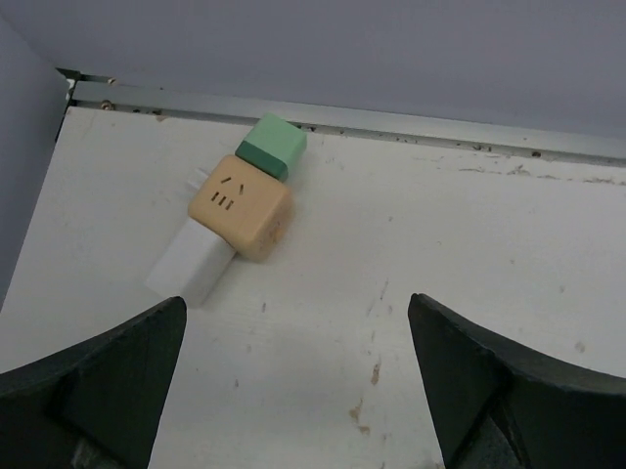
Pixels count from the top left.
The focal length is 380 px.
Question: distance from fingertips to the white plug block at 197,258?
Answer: approx. 137 millimetres

